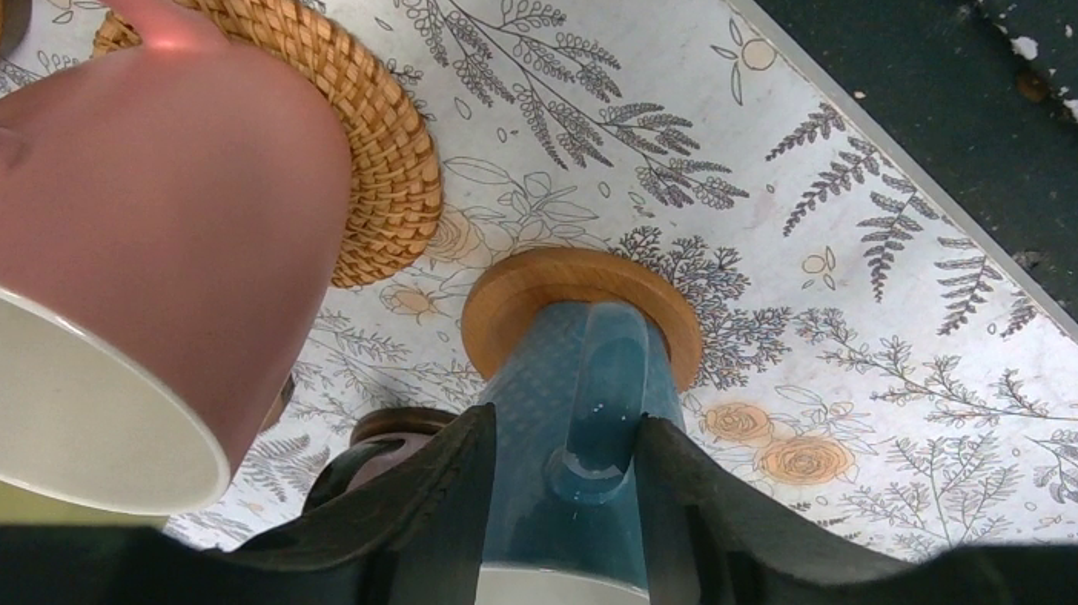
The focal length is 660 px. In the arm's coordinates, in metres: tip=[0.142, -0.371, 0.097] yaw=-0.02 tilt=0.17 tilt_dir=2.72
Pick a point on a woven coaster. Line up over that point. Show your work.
Woven coaster: pixel (383, 142)
Spot straight below the gripper: (574, 392)
Error right in the picture: about -0.067 m
Error up in the picture: about 0.023 m
Picture right, in the arm's axes = (cos(yaw), sin(yaw)) = (cos(-0.02), sin(-0.02)) = (1.000, -0.020)
Picture up, in the arm's axes = (-sin(yaw), cos(yaw)) = (0.020, 1.000)
Move = error right * picture right + error up * picture up = -0.067 * (1.000, -0.020) + 0.023 * (0.020, 1.000) = (-0.067, 0.024) m
Goal = tip + move = (0.142, -0.371) + (-0.067, 0.024) = (0.075, -0.347) m
Distance to move = sqrt((-0.067)^2 + 0.024^2) = 0.071 m
Already lined up (within 0.02 m)? 0.071 >= 0.02, so no
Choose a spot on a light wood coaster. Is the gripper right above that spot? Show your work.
Light wood coaster: pixel (659, 303)
Spot straight below the gripper: (574, 392)
Error right in the picture: about 0.018 m
Error up in the picture: about -0.033 m (as if seen from straight overhead; perspective puts the point's pixel above the landing spot)
Picture right, in the arm's axes = (cos(yaw), sin(yaw)) = (cos(-0.02), sin(-0.02)) = (1.000, -0.020)
Picture up, in the arm's axes = (-sin(yaw), cos(yaw)) = (0.020, 1.000)
Move = error right * picture right + error up * picture up = 0.018 * (1.000, -0.020) + (-0.033) * (0.020, 1.000) = (0.017, -0.033) m
Goal = tip + move = (0.142, -0.371) + (0.017, -0.033) = (0.159, -0.404) m
Distance to move = sqrt(0.017^2 + (-0.033)^2) = 0.037 m
Lined up (within 0.02 m)? 0.037 >= 0.02, so no
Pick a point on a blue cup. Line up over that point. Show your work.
Blue cup: pixel (538, 433)
Spot straight below the gripper: (574, 392)
Error right in the picture: about -0.010 m
Error up in the picture: about -0.020 m
Picture right, in the arm's axes = (cos(yaw), sin(yaw)) = (cos(-0.02), sin(-0.02)) = (1.000, -0.020)
Picture up, in the arm's axes = (-sin(yaw), cos(yaw)) = (0.020, 1.000)
Move = error right * picture right + error up * picture up = -0.010 * (1.000, -0.020) + (-0.020) * (0.020, 1.000) = (-0.010, -0.020) m
Goal = tip + move = (0.142, -0.371) + (-0.010, -0.020) = (0.132, -0.391) m
Distance to move = sqrt((-0.010)^2 + (-0.020)^2) = 0.022 m
Already lined up (within 0.02 m)? 0.022 >= 0.02, so no
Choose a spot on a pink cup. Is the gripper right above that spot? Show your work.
Pink cup: pixel (122, 234)
Spot straight below the gripper: (574, 392)
Error right in the picture: about -0.077 m
Error up in the picture: about 0.051 m
Picture right, in the arm's axes = (cos(yaw), sin(yaw)) = (cos(-0.02), sin(-0.02)) = (1.000, -0.020)
Picture up, in the arm's axes = (-sin(yaw), cos(yaw)) = (0.020, 1.000)
Move = error right * picture right + error up * picture up = -0.077 * (1.000, -0.020) + 0.051 * (0.020, 1.000) = (-0.076, 0.053) m
Goal = tip + move = (0.142, -0.371) + (-0.076, 0.053) = (0.066, -0.318) m
Distance to move = sqrt((-0.076)^2 + 0.053^2) = 0.093 m
Lined up (within 0.02 m)? 0.093 >= 0.02, so no
